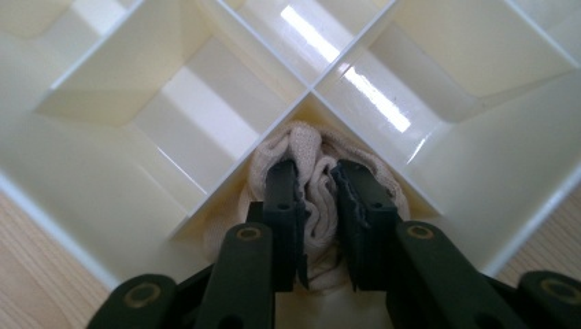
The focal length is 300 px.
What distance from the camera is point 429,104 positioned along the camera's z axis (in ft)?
0.455

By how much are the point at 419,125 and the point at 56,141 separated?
0.139m

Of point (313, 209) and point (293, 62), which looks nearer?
point (313, 209)

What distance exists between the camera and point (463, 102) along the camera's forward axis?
5.41 inches

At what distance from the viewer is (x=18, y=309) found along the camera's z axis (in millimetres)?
139

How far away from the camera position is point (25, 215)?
14.0 centimetres

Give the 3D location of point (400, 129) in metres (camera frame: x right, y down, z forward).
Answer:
(0.051, -0.016, 0.138)

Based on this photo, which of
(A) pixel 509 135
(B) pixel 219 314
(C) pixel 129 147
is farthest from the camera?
(C) pixel 129 147

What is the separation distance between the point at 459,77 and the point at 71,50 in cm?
17.9

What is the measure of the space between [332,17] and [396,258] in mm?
115

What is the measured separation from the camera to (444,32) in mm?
121

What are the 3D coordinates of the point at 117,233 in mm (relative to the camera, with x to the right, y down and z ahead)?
(-45, 18, 77)

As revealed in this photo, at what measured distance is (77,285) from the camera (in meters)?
0.140

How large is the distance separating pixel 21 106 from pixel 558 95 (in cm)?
16.2

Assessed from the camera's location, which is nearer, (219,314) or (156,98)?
(219,314)

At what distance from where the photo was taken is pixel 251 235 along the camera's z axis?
0.068 metres

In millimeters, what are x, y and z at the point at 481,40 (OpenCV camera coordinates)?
(72, -46, 111)

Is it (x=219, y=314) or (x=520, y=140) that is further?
(x=520, y=140)

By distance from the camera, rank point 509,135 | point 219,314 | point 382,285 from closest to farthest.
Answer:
point 219,314 < point 382,285 < point 509,135

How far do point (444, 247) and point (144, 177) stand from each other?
0.107 meters

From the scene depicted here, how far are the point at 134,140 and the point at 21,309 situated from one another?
0.318ft

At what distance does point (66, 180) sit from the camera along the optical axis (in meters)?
0.076

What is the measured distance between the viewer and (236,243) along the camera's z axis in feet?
0.210
